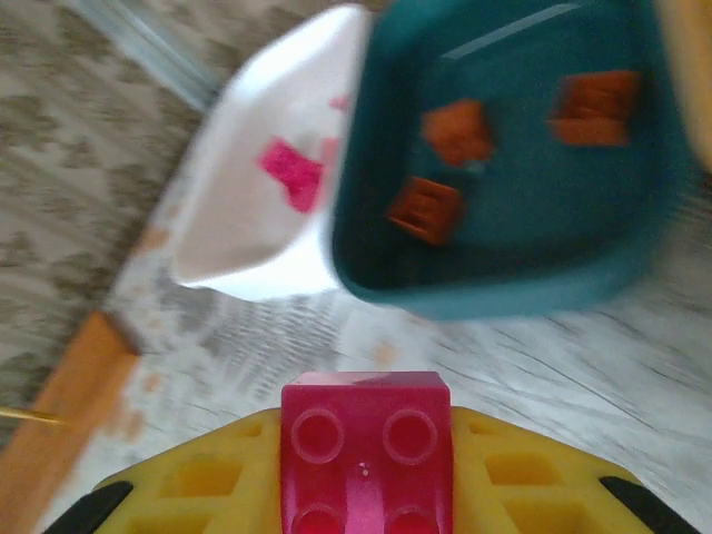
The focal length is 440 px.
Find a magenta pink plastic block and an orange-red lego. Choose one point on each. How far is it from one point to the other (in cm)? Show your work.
Magenta pink plastic block: at (367, 453), depth ≈ 7.8 cm
Orange-red lego: at (428, 208), depth ≈ 26.4 cm
Gap in the image plane ≈ 8.0 cm
Depth gap = 26.4 − 7.8 = 18.6 cm
Straight-line distance = √(gap in the image plane² + depth gap²) = √(8.0² + 18.6²) = 20.2 cm
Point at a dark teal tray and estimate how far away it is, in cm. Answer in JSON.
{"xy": [562, 225], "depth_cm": 23.0}
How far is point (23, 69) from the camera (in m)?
0.506
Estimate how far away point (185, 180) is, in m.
0.547
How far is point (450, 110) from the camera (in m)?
0.270
